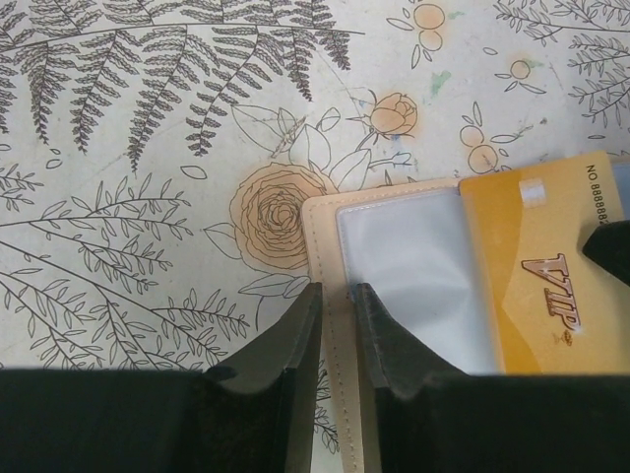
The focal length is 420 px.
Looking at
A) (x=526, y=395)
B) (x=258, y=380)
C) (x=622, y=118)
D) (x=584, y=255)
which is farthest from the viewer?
(x=622, y=118)

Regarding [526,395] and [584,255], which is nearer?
[526,395]

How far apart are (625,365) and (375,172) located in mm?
115

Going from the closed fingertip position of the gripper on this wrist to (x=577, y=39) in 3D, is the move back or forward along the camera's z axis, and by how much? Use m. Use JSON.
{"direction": "forward", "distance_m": 0.021}

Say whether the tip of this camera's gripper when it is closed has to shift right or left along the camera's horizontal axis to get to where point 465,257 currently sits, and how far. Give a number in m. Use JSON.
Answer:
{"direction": "right", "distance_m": 0.047}

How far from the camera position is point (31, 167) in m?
0.149

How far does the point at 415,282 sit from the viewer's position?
15.4 centimetres

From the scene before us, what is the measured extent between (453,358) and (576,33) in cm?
14.5

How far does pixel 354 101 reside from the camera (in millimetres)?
160

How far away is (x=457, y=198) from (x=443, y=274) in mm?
29

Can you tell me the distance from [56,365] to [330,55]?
0.473 feet

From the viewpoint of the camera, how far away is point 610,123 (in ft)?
0.550

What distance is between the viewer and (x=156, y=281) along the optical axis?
149 millimetres

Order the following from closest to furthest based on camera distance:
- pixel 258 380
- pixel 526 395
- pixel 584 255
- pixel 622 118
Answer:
1. pixel 526 395
2. pixel 258 380
3. pixel 584 255
4. pixel 622 118

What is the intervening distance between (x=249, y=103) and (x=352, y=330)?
90mm

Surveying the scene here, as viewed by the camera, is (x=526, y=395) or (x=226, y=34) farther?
(x=226, y=34)

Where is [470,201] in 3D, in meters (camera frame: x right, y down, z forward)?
(0.058, -0.013, 0.155)

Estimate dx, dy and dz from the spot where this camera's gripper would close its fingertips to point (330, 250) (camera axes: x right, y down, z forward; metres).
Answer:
(-0.003, -0.015, 0.005)

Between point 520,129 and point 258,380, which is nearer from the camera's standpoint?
point 258,380

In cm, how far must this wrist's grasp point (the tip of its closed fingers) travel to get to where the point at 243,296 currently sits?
3.4

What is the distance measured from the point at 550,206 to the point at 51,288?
0.582 ft

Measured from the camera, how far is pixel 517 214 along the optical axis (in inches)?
5.97

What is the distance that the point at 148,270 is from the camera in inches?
5.87

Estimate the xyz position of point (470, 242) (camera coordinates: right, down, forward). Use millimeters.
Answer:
(58, 2, 155)

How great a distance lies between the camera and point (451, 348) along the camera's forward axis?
0.153 m

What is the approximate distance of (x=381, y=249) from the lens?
0.154m

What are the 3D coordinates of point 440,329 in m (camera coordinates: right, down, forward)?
(0.047, 0.034, 0.153)
